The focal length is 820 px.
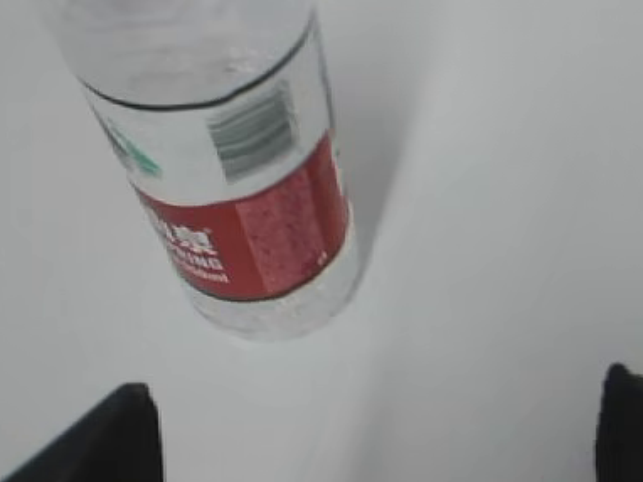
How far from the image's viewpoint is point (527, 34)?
365mm

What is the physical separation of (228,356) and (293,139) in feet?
0.351

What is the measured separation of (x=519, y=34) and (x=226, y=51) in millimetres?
215

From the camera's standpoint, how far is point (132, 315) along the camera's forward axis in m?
0.310

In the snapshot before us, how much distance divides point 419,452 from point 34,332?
0.486 ft

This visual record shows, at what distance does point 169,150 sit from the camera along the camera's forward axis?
20.3 centimetres

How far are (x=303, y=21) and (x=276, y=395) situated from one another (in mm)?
135

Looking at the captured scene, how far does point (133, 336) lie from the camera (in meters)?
0.305

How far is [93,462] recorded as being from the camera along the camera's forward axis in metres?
0.096

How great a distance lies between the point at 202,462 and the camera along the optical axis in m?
0.273

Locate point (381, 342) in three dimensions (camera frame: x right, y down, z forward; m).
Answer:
(0.021, 0.036, 0.288)

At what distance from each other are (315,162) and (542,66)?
16.5 cm

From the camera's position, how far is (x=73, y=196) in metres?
0.347

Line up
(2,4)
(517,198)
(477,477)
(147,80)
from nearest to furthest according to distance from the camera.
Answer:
(147,80) → (477,477) → (517,198) → (2,4)

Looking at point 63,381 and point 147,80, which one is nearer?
point 147,80

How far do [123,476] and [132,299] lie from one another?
0.216 metres

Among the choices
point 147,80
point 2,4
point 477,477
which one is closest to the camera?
point 147,80

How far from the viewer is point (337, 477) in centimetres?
26.3

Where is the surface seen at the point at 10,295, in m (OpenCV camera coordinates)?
(-0.116, 0.021, 0.323)

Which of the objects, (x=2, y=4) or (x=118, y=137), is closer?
(x=118, y=137)

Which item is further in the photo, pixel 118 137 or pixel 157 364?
pixel 157 364

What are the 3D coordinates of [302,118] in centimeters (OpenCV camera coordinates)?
(-0.5, -3.1, 21.3)

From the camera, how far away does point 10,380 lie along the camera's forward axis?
0.302 metres
